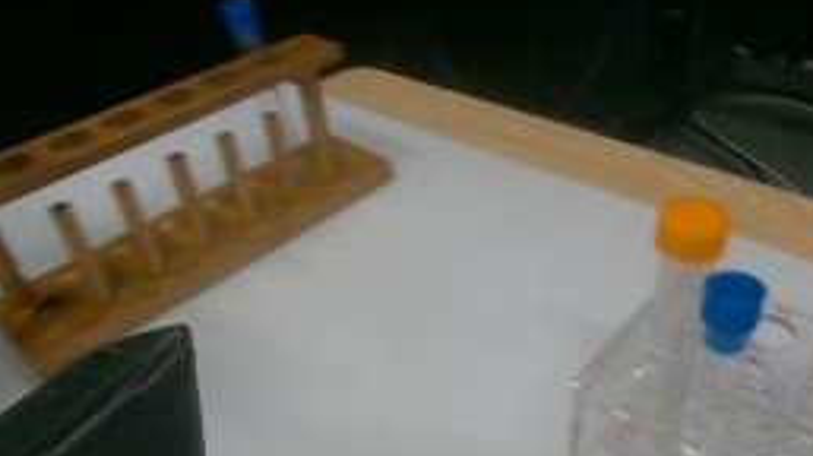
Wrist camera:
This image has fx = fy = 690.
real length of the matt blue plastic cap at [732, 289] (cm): 2.3
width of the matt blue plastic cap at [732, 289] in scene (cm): 1.4
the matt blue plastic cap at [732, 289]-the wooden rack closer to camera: matt blue plastic cap
